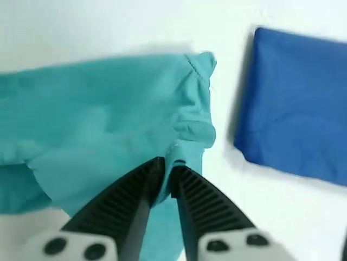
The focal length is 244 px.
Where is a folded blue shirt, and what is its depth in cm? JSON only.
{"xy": [292, 104], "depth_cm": 24.7}
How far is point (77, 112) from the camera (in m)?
0.236
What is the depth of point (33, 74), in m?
0.237
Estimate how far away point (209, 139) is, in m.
0.242
